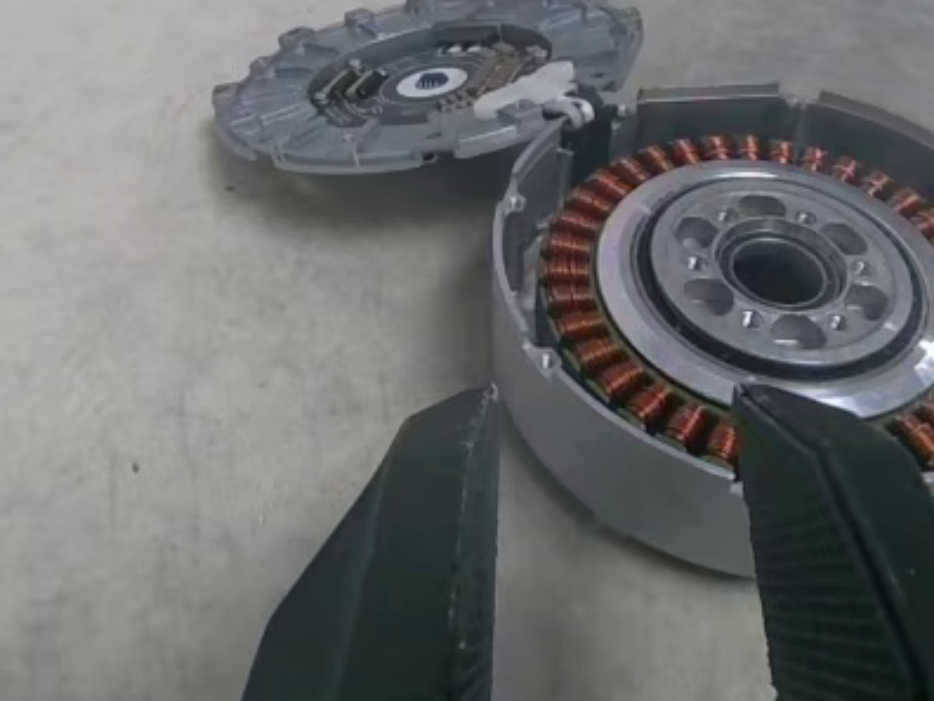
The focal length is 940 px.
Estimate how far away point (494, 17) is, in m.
0.173
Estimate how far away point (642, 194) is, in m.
0.135
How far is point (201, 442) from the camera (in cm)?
12.4
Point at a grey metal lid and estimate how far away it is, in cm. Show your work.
Pixel: (376, 93)
Edges: (215, 117), (641, 35)
Apparent size = √((641 - 215)² + (117 - 35)²) = 434 px
Real size ≈ 7.3 cm
Depth = focal length × real size / apparent size = 940 × 7.3 / 434 = 15.8 cm
